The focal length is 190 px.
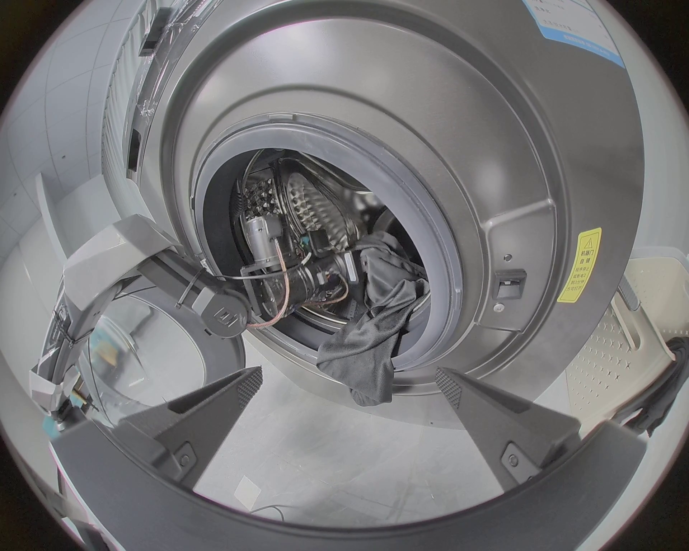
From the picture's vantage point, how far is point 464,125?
6.2 centimetres

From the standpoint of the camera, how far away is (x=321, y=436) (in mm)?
433

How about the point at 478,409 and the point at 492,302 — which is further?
the point at 492,302

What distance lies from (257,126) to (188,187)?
15.0cm

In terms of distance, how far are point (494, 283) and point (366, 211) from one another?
345mm

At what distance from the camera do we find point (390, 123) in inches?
3.02

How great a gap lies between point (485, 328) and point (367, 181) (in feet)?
0.471

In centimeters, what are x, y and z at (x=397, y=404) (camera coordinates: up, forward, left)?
(-25.0, 30.8, -10.1)

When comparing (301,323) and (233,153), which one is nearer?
(233,153)

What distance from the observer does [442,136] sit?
2.78 inches

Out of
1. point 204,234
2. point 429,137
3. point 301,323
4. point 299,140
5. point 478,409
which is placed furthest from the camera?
point 301,323

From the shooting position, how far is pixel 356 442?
15.50 inches

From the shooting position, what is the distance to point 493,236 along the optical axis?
8.9 cm

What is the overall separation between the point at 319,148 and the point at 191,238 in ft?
0.900

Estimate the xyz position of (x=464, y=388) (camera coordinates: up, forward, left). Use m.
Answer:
(-0.050, 0.065, -0.052)

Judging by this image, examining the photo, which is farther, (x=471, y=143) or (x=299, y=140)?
(x=299, y=140)

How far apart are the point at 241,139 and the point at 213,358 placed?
1.224 ft

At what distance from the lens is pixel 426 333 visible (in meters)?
0.158

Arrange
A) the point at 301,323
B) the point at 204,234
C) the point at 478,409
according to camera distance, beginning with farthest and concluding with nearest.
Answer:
the point at 301,323 > the point at 204,234 > the point at 478,409

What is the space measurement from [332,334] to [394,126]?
1.053 ft

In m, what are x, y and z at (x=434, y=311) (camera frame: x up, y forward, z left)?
(-0.030, 0.140, -0.072)

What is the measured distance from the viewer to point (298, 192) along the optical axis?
1.463ft

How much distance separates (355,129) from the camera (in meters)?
0.084
